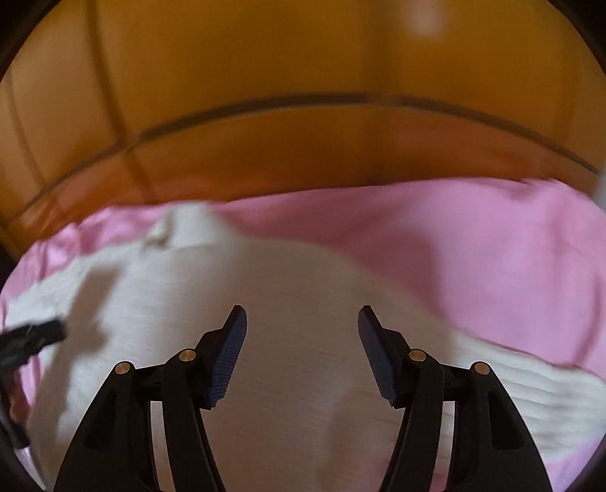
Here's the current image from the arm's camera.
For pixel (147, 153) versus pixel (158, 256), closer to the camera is pixel (158, 256).
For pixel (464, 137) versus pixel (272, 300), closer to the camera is pixel (272, 300).
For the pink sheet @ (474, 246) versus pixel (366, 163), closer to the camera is the pink sheet @ (474, 246).
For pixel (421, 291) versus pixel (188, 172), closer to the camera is pixel (421, 291).
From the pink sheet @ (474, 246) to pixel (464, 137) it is 14.3 cm.
